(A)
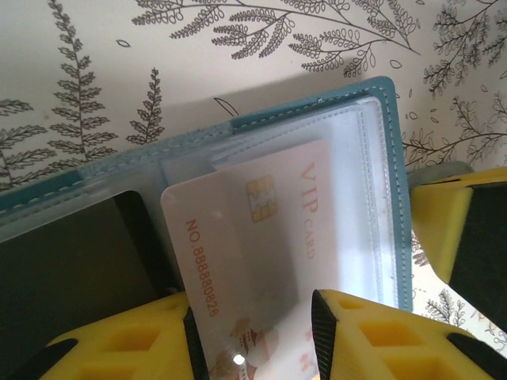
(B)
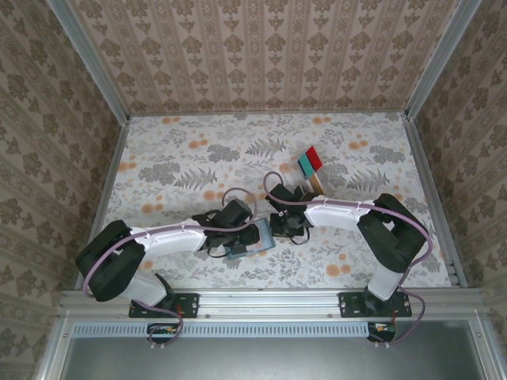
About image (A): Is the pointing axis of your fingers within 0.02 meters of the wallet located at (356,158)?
no
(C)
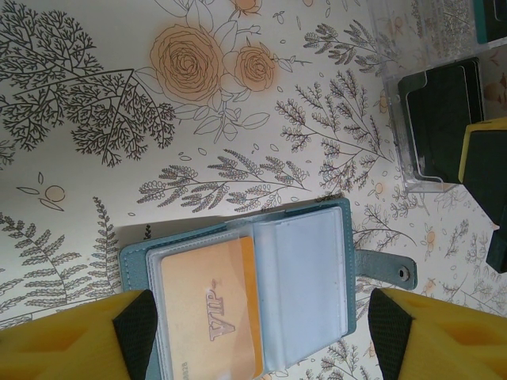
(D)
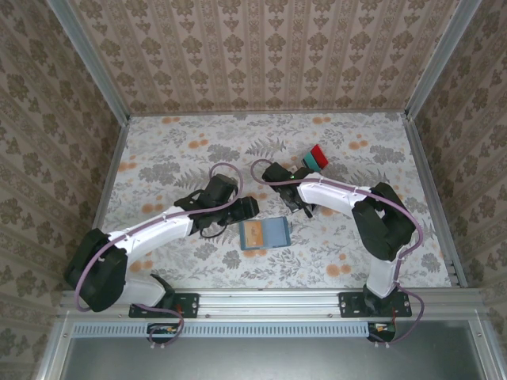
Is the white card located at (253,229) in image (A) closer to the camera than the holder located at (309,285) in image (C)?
yes
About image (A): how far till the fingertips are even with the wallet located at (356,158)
about 0.032 meters
